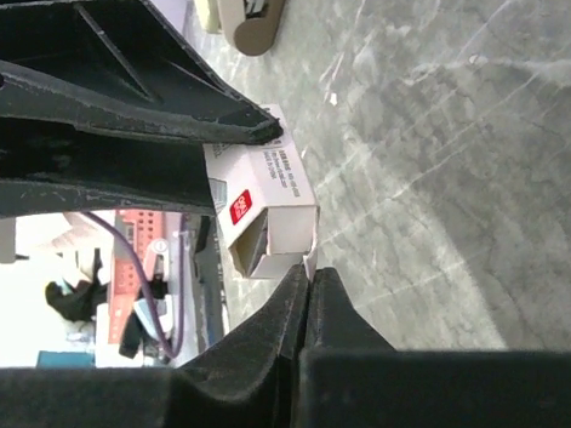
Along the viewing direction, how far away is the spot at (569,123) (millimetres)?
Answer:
117
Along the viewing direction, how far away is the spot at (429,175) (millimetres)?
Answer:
172
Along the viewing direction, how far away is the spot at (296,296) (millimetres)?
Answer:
116
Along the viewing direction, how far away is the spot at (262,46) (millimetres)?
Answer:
355
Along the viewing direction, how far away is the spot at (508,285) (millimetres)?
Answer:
134
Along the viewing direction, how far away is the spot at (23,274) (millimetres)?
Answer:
3426
